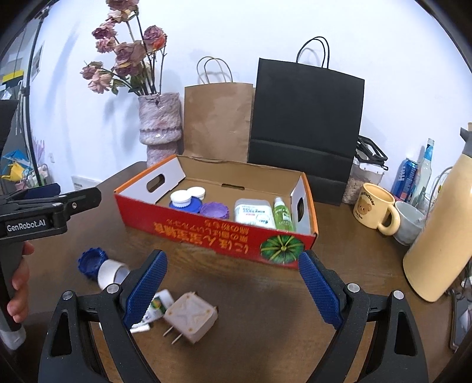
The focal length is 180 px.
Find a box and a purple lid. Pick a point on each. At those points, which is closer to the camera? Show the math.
Box: at (179, 174), depth ≈ 45.0 cm
Purple lid: at (212, 209), depth ≈ 32.6 cm
Compare the depths: 32.6 < 45.0
Answer: purple lid
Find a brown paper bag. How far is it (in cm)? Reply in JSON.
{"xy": [217, 110], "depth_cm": 42.8}
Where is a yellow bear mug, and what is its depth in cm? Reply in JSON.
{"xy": [374, 205], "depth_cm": 30.6}
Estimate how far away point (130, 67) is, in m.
0.288
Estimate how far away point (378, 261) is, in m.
0.241
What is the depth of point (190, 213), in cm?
23.2
